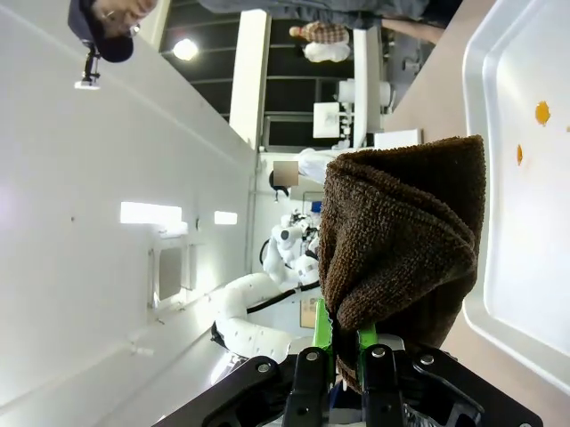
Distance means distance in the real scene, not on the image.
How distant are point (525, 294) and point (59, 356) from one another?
220.9cm

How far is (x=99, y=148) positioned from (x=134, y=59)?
83.9 centimetres

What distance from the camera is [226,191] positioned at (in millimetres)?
4692

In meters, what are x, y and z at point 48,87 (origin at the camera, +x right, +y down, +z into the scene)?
(-1.327, -0.780, 1.408)

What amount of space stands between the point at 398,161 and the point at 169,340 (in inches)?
134.89

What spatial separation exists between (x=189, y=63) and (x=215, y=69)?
0.561 meters

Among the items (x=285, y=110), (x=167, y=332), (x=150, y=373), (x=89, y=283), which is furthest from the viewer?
(x=285, y=110)

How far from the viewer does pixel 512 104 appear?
0.274m

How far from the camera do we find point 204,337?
3990 millimetres

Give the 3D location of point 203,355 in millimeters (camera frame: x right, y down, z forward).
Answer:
(-1004, 1727, 3943)

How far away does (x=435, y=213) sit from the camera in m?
0.100

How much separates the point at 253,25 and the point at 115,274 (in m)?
5.430

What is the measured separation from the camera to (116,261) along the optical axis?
223.5cm

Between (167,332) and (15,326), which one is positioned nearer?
(15,326)

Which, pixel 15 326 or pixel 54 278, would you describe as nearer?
pixel 15 326

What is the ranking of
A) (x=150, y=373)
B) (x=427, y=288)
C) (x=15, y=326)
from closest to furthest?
(x=427, y=288) → (x=15, y=326) → (x=150, y=373)

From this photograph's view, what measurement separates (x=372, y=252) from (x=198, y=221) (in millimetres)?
3791

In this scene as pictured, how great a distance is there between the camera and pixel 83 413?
5.510 ft

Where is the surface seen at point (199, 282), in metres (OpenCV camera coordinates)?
(-0.988, 0.717, 3.834)

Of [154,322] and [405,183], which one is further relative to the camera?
[154,322]

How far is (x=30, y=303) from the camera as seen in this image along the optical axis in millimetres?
1388

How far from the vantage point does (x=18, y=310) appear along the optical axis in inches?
50.75

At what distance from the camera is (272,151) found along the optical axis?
595.5 centimetres
